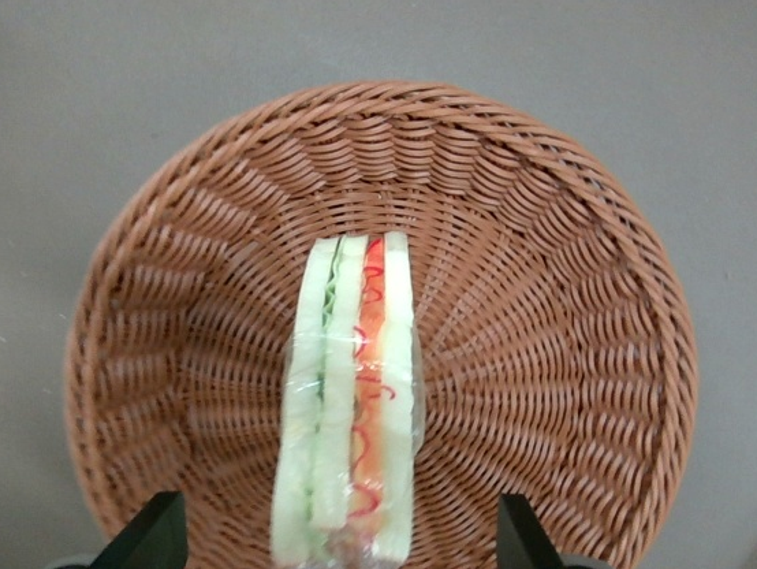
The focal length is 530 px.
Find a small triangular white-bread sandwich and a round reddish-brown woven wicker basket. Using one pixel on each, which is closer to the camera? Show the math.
Small triangular white-bread sandwich: pixel (350, 415), depth: about 19.7 cm
Round reddish-brown woven wicker basket: pixel (559, 339), depth: about 28.2 cm
Compare the depths: 19.7 < 28.2
Answer: small triangular white-bread sandwich
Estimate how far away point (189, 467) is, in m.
0.286
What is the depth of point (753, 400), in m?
0.306
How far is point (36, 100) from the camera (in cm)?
26.9
